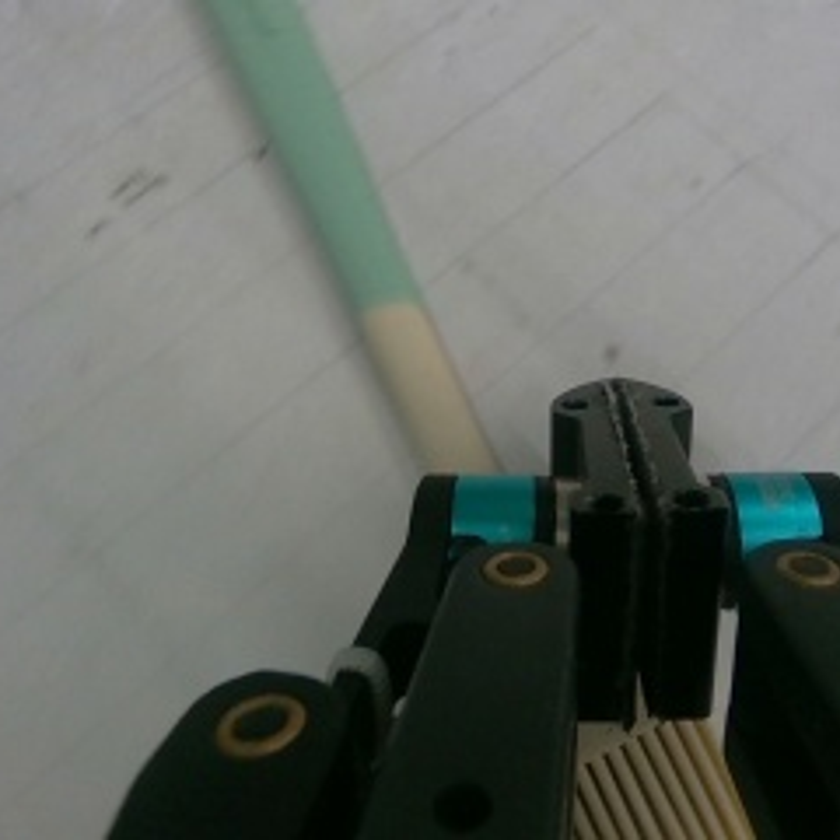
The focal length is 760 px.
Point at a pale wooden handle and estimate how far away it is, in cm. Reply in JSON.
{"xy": [428, 390], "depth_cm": 11.7}
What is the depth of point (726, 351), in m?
0.12
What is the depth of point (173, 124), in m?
0.13
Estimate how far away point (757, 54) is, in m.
0.14
